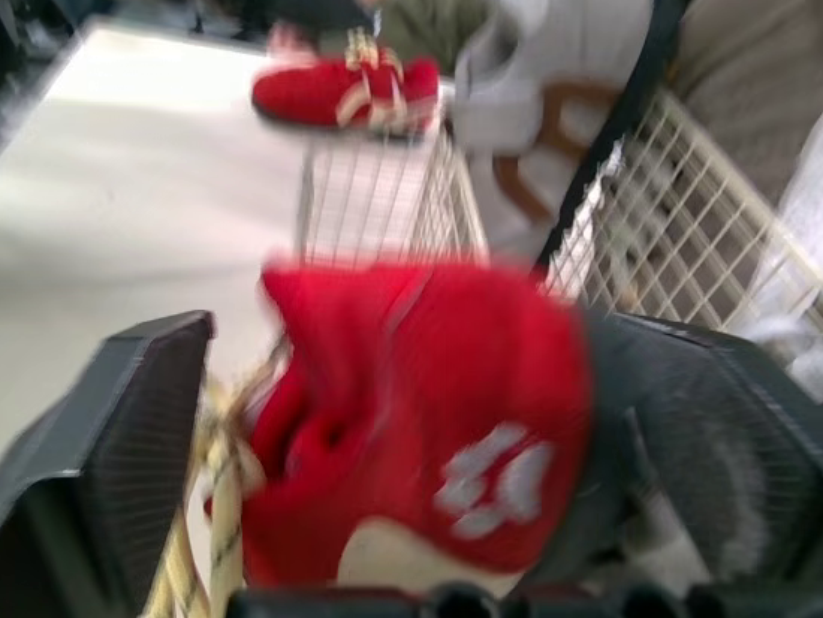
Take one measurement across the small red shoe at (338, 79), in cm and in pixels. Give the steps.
Physical size: about 15.0 cm
Edges: (265, 73), (437, 87)
Size in the image = sqrt((437 - 265)^2 + (87 - 73)^2) = 173 px
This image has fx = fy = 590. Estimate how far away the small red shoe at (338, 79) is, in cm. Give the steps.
Distance from the camera = focal length * physical size / size in the image = 590 * 15.0 / 173 = 51.2 cm
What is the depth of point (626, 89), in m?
0.225
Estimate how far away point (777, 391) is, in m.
0.069
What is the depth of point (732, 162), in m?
0.206
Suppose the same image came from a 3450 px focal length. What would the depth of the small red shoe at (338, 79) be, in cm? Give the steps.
Distance from the camera = focal length * physical size / size in the image = 3450 * 15.0 / 173 = 299.1 cm
